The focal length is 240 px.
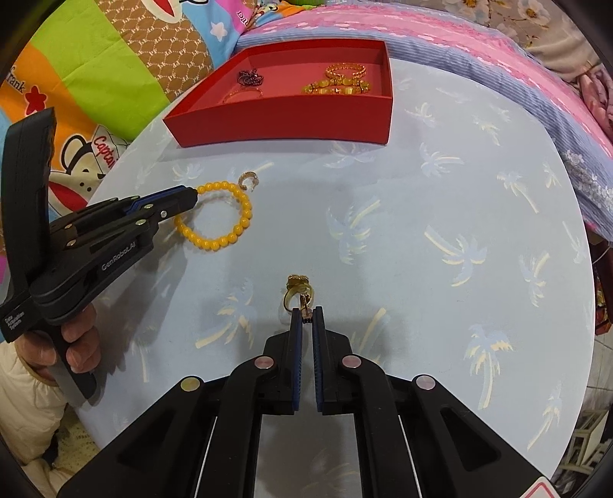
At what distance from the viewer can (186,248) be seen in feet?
0.588

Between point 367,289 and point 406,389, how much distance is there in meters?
0.081

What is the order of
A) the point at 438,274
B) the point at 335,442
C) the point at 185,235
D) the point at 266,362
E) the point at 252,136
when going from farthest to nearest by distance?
the point at 252,136 → the point at 185,235 → the point at 438,274 → the point at 335,442 → the point at 266,362

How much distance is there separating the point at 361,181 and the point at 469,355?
0.150 metres

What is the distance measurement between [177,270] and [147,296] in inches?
1.51

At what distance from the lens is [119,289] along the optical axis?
0.174 metres

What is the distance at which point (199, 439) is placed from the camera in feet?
0.168

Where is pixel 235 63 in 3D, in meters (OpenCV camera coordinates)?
(-0.119, -0.320, 0.280)

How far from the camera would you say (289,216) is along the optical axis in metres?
0.176

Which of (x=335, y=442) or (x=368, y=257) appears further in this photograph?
(x=368, y=257)

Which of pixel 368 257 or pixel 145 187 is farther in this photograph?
pixel 145 187

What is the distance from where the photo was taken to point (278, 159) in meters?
0.203

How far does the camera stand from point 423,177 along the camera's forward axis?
0.569 ft

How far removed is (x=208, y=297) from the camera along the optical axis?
158 millimetres

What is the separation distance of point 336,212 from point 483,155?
0.567 ft

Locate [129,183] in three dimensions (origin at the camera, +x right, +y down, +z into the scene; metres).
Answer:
(-0.236, -0.098, 0.239)

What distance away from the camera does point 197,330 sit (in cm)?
15.0
